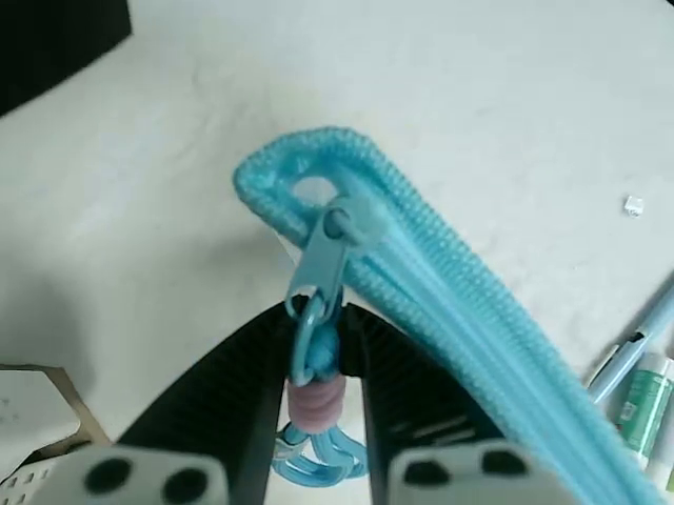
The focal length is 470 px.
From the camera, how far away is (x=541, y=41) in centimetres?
30.8

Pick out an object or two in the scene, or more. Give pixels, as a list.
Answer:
- light blue fabric pouch (442, 284)

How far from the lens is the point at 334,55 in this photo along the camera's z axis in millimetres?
298

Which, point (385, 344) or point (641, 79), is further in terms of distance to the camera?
point (641, 79)

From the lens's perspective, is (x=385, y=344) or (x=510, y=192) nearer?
(x=385, y=344)

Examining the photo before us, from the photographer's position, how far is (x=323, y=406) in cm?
13.5

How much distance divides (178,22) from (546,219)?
0.26m

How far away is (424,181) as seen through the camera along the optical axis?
0.29m

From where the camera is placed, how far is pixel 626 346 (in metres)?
0.28

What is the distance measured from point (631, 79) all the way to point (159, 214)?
308 mm

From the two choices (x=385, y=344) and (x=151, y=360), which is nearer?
(x=385, y=344)

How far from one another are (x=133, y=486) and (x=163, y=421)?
17mm

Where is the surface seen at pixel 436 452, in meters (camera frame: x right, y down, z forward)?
(0.016, 0.035, 0.083)

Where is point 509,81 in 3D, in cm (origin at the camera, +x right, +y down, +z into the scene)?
(10.3, -10.9, 30.2)

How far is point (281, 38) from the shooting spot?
0.978 ft

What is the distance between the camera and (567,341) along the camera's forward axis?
0.28 metres

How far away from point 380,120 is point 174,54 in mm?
133

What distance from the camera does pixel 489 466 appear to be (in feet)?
0.26
